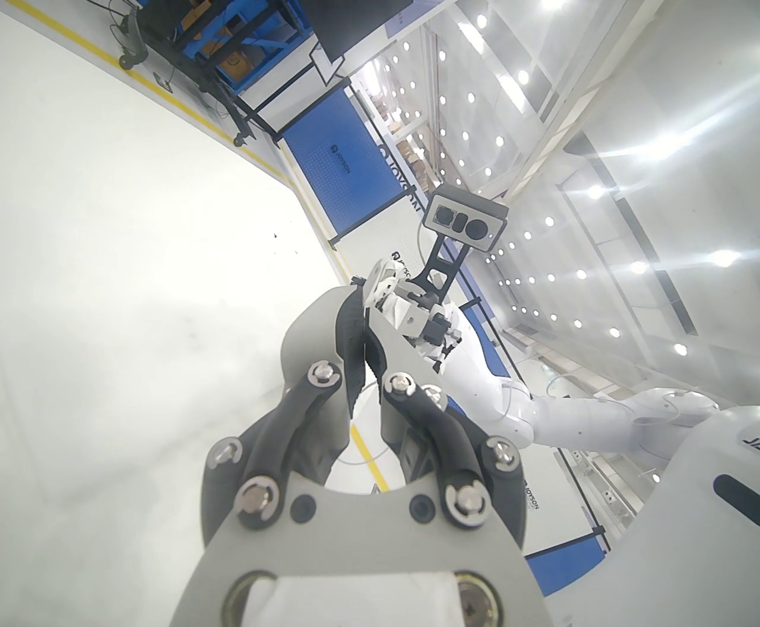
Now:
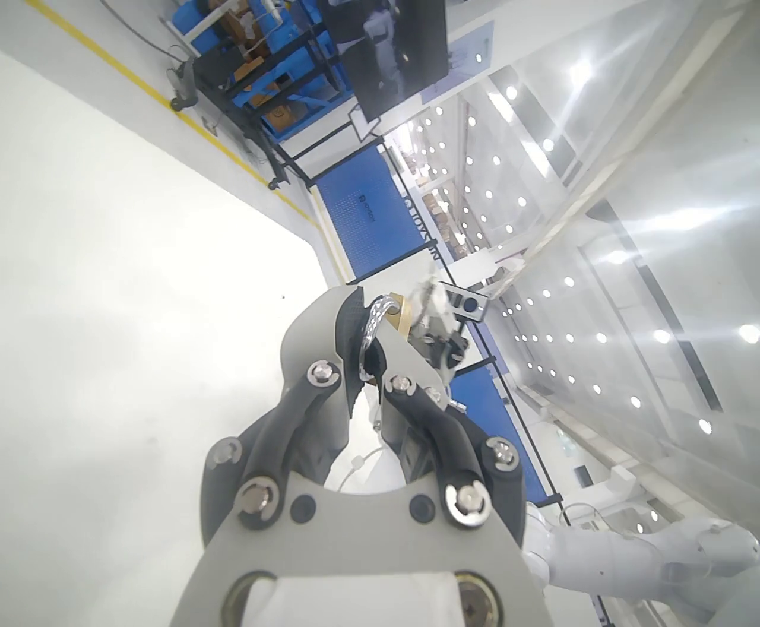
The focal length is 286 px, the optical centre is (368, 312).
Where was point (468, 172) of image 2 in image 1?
[442, 113]
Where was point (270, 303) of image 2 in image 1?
[259, 241]
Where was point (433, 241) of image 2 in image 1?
[412, 187]
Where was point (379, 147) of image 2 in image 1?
[346, 91]
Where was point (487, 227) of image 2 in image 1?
[465, 172]
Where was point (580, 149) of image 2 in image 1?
[556, 80]
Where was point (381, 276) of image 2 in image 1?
[362, 230]
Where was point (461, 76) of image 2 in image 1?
[426, 4]
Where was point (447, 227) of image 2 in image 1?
[425, 175]
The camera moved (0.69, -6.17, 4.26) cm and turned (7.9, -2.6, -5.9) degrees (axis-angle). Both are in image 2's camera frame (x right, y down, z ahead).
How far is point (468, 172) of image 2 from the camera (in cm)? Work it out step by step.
Match in image 1: (442, 113)
Lens distortion: small
With the camera's turn undone = (442, 113) rotated by (-7.9, 2.6, 5.9) degrees = (467, 173)
Parallax in x = 467 - 468 = -1 px, too small to triangulate
Estimated depth ≈ 666.5 cm
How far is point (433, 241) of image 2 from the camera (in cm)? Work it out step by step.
Match in image 1: (412, 187)
Lens distortion: small
With the camera's turn undone = (412, 187) rotated by (-7.9, 2.6, 5.9) degrees = (433, 236)
Parallax in y = 236 - 241 = -5 px, too small to triangulate
Estimated depth ≈ 326.3 cm
